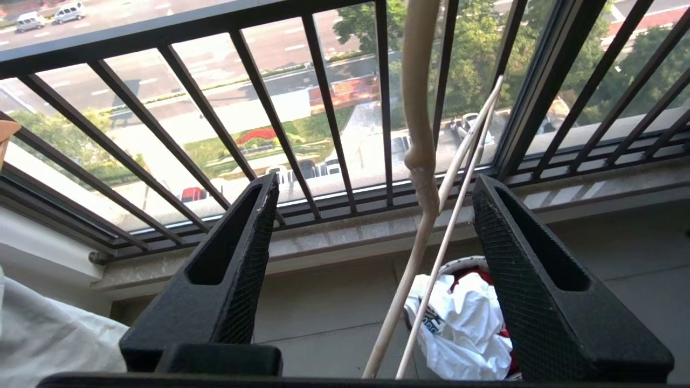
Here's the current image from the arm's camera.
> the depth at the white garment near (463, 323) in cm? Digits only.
87.1
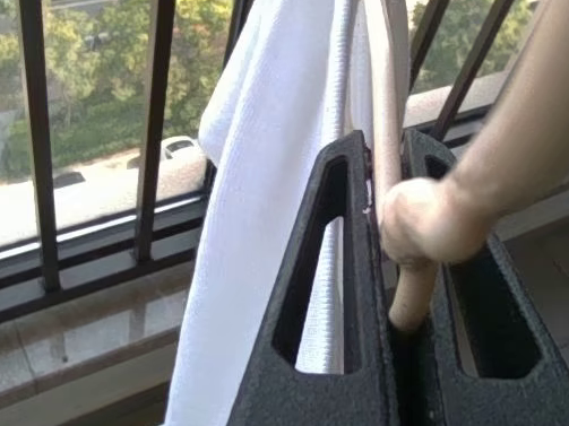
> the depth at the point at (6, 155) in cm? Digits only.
72.0
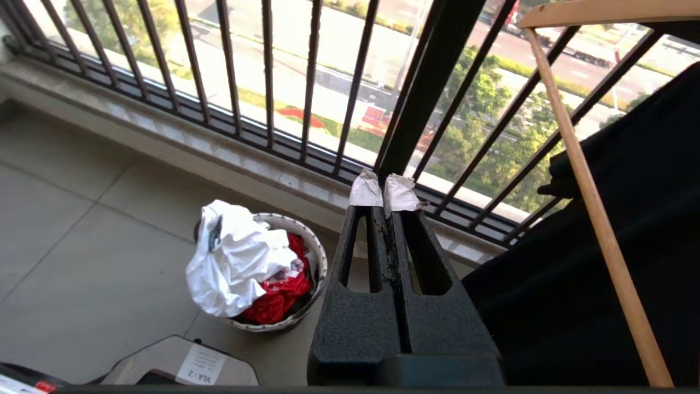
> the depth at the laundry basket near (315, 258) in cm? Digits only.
106.6
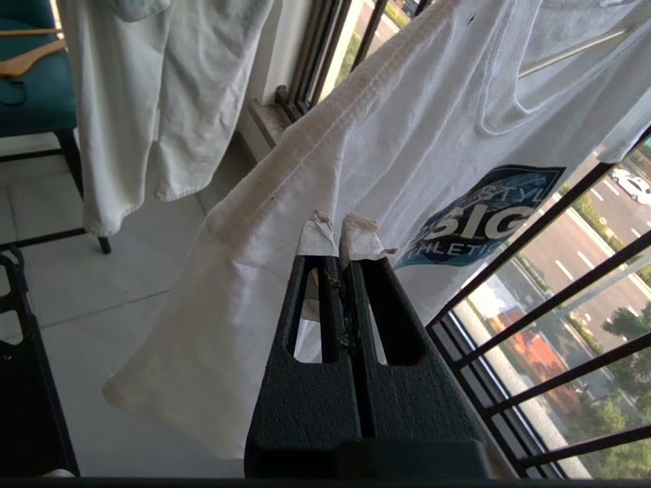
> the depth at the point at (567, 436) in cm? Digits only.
85.6
